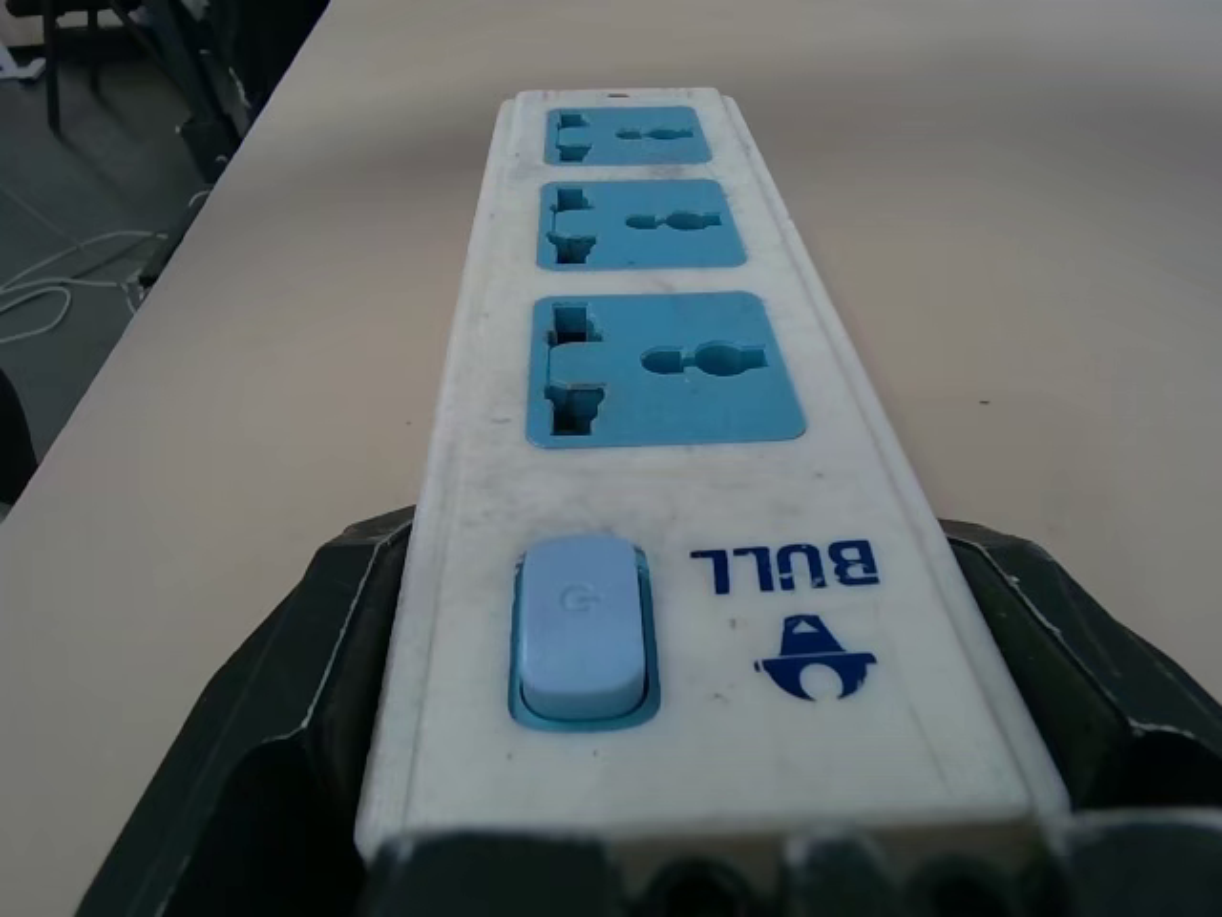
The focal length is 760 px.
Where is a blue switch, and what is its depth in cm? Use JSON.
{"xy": [583, 677], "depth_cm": 6.2}
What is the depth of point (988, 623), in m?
0.073
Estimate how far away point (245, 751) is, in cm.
5.7
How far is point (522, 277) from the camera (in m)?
0.112
